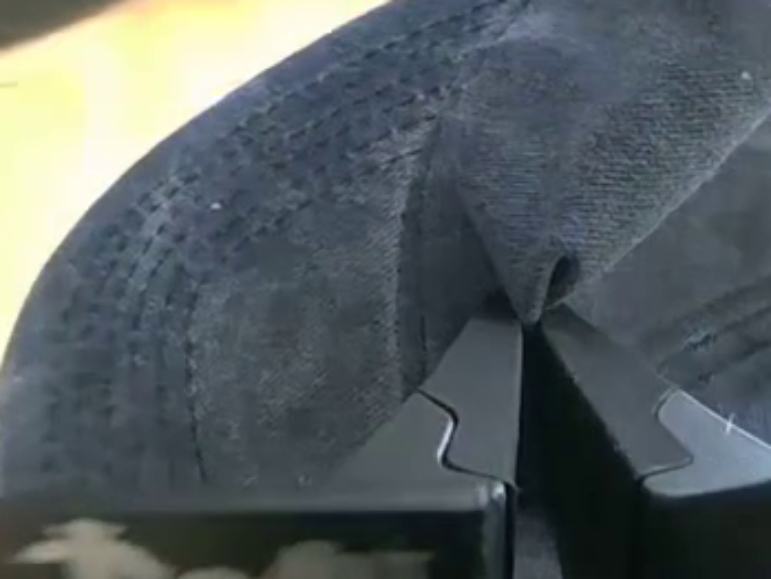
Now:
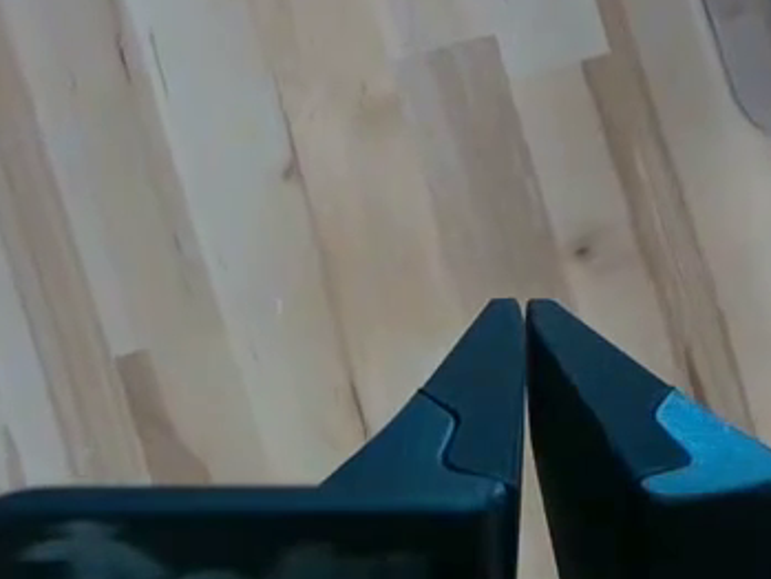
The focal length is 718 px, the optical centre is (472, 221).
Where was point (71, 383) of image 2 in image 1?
out of view
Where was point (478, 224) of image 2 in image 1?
hidden
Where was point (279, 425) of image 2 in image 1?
out of view
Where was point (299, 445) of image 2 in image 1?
out of view
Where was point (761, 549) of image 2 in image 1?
on the gripper
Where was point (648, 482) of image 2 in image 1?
on the gripper
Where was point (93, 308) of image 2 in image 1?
out of view
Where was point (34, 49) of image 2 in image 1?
out of view
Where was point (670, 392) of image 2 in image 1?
on the gripper
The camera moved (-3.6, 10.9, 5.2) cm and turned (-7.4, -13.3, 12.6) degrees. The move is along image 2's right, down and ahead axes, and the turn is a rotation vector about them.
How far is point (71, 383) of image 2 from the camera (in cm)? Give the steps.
Match in image 1: out of view, so can't triangulate
Estimated depth: about 26.0 cm
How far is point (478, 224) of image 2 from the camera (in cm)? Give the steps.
Match in image 1: hidden, so can't triangulate
Estimated depth: about 27.4 cm
